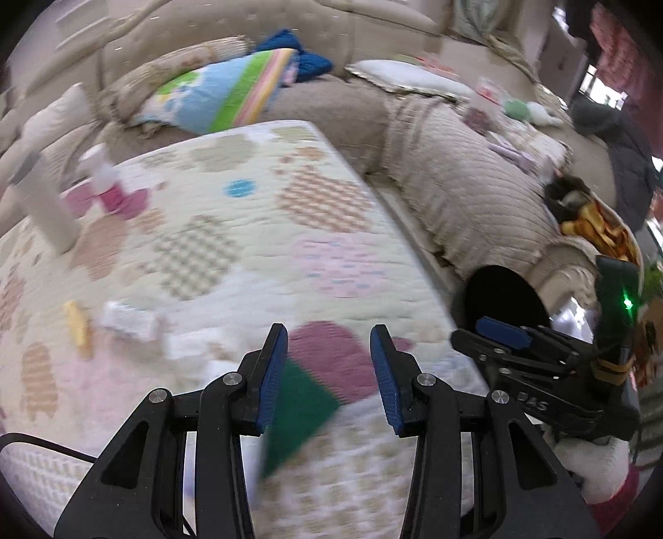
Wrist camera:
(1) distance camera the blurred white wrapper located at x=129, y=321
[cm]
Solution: 18.0
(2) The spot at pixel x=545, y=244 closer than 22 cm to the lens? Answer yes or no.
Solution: No.
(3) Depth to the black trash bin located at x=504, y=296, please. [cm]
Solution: 36.3
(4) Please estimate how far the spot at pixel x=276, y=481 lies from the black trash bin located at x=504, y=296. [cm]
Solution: 42.3
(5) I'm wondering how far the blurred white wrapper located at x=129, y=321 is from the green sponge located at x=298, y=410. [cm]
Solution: 17.2
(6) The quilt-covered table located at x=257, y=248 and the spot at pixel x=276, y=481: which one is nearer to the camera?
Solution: spot at pixel x=276, y=481
